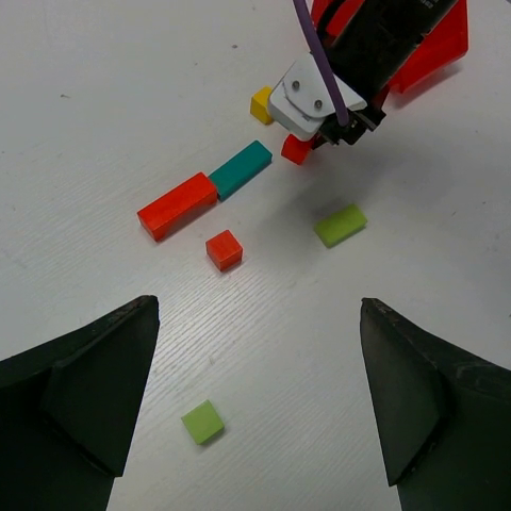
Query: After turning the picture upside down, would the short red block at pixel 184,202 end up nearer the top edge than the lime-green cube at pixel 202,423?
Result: no
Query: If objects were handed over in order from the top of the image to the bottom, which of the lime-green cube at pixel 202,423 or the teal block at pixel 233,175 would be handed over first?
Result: the teal block
